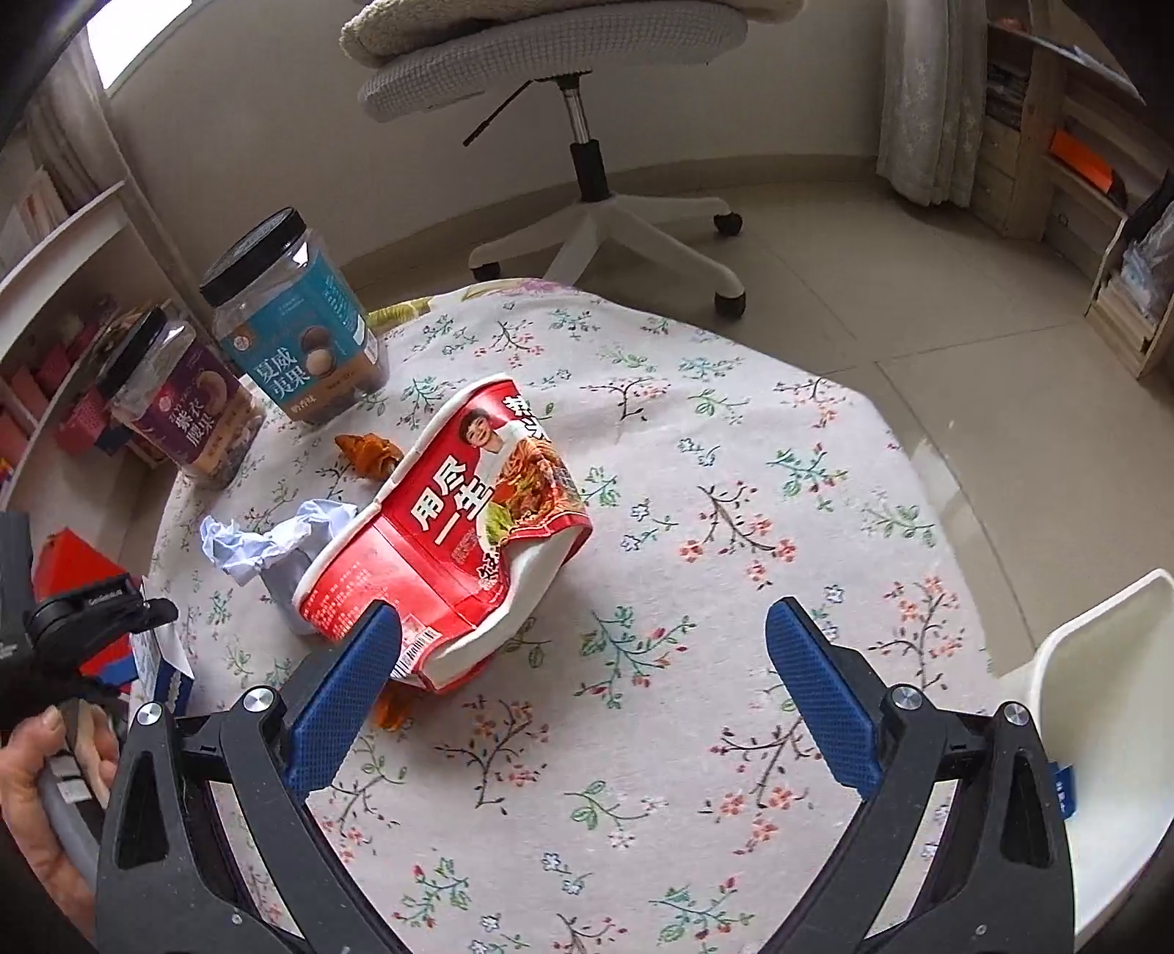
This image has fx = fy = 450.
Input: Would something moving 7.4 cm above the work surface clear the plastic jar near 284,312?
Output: No.
